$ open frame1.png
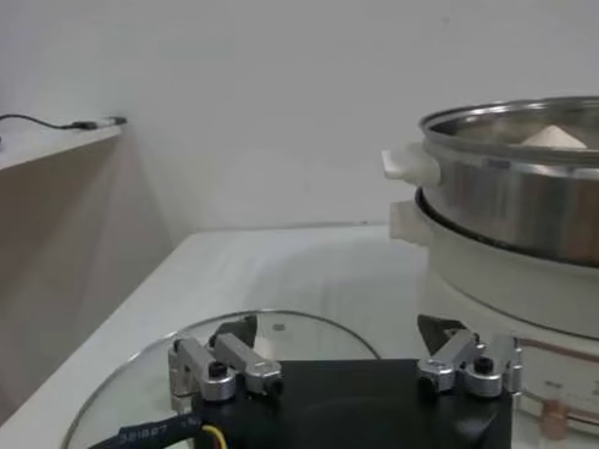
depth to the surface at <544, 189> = 24.0 cm
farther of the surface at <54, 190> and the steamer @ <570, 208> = The surface at <54, 190>
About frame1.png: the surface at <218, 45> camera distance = 65.2 cm
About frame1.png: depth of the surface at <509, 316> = 29.7 cm
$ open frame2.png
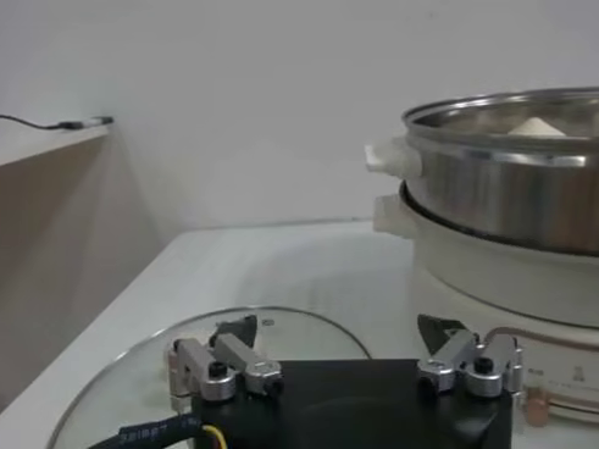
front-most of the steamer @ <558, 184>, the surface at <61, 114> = The steamer @ <558, 184>
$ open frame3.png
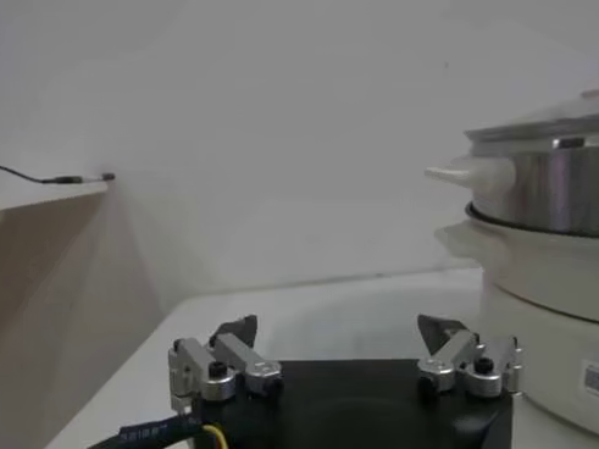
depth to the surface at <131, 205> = 66.9 cm
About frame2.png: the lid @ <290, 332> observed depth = 43.5 cm
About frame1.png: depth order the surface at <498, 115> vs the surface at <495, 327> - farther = The surface at <498, 115>
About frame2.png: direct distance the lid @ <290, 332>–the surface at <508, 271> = 23.8 cm
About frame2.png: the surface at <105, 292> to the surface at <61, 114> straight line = 35.7 cm
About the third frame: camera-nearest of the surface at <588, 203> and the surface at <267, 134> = The surface at <588, 203>
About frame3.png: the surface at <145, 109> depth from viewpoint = 64.3 cm
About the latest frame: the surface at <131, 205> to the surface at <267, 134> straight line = 25.4 cm
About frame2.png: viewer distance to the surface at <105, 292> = 84.7 cm
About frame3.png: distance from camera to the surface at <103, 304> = 69.6 cm
